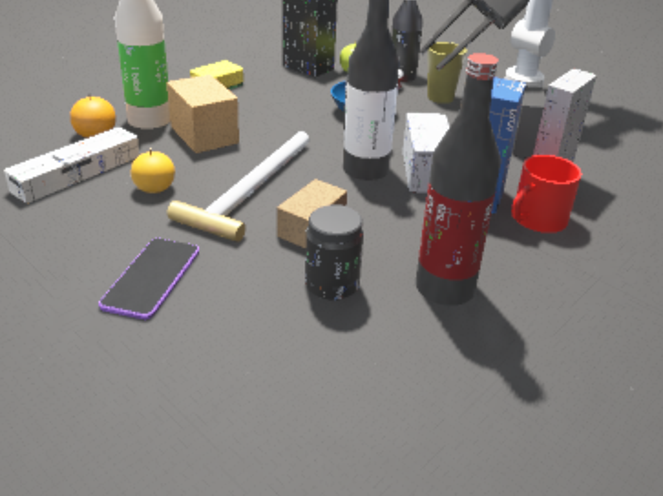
Operator: From where this photo was taken, how far away is the hammer at x=236, y=196?
Robot: 0.954m, roughly.
Operator: Check the photo: how much farther is the bottle at x=141, y=46 than the jar at x=333, y=252?
Robot: Close to 0.302m.
Operator: Tell me the distance from the camera to pixel x=441, y=252.
Robot: Depth: 0.776m.
Operator: How far away from the viewer does pixel x=245, y=254 sit?
Robot: Its depth is about 0.882m.
Operator: Please give distance of the jar at x=333, y=252 from pixel x=245, y=254.
Robot: Approximately 0.163m.
Operator: The box at x=302, y=206 — depth?
Robot: Maybe 0.890m.
Operator: what is distance of pixel x=262, y=104 to the camera
Robot: 1.255m.
